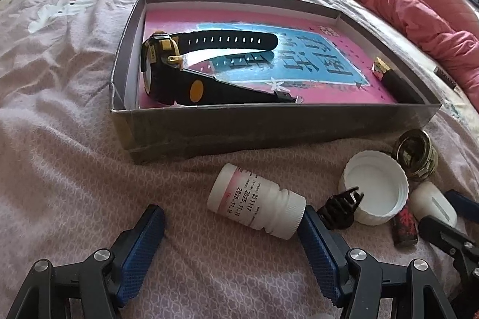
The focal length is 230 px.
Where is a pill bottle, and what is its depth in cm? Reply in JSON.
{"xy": [255, 201], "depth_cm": 10.4}
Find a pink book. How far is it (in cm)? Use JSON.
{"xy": [310, 57], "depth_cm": 21.4}
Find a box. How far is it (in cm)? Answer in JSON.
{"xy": [273, 123], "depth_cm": 12.0}
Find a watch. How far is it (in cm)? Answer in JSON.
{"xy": [177, 72], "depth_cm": 11.4}
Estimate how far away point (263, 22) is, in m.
0.25
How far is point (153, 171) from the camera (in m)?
0.12
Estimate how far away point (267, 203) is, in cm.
10.4
